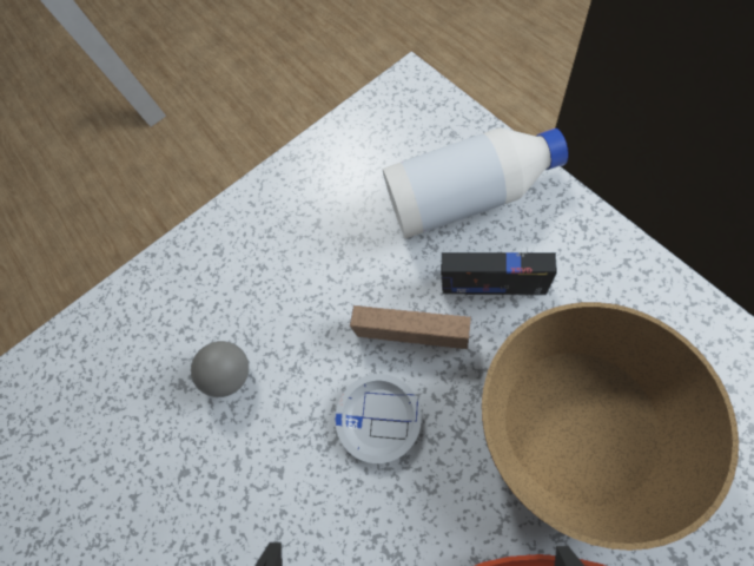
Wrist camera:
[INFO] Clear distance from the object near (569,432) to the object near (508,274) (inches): 1
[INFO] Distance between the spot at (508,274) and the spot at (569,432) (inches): 5
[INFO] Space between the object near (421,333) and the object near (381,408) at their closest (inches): 1
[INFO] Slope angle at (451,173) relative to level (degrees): 18
